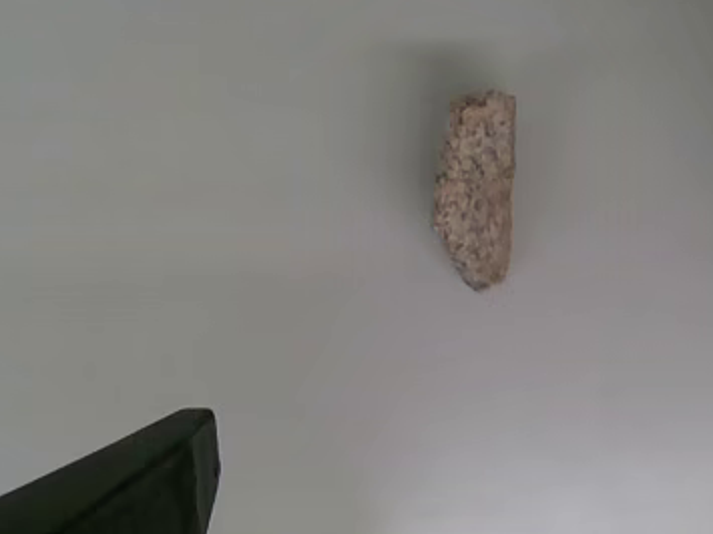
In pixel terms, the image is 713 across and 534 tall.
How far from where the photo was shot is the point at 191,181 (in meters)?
0.291

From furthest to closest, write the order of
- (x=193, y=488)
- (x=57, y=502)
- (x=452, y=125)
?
(x=452, y=125), (x=193, y=488), (x=57, y=502)

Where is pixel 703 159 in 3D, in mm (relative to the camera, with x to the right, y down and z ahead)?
(130, -40, 287)

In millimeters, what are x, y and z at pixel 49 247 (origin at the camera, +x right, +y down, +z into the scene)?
(-109, -6, 294)

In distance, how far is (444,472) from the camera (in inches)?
11.86

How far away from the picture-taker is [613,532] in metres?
0.302

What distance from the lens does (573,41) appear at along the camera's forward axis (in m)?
0.284

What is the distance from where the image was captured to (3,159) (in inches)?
11.47

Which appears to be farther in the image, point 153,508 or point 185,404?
point 185,404

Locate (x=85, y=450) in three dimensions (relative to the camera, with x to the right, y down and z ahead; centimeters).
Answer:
(-10.1, 7.0, 30.2)

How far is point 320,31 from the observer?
0.937 ft

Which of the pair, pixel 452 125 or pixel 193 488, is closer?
pixel 193 488

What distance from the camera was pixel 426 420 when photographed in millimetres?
299

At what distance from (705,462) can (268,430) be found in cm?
17.3

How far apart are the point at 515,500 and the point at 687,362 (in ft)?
0.284

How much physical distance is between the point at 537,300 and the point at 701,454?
0.092 metres

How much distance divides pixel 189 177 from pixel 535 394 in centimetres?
15.1

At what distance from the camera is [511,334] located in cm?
29.5

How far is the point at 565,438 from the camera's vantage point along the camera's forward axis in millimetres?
299

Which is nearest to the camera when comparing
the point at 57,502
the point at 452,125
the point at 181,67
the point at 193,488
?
the point at 57,502

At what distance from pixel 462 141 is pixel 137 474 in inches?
7.58

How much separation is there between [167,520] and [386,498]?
22.3 centimetres

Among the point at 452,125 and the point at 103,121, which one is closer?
the point at 452,125
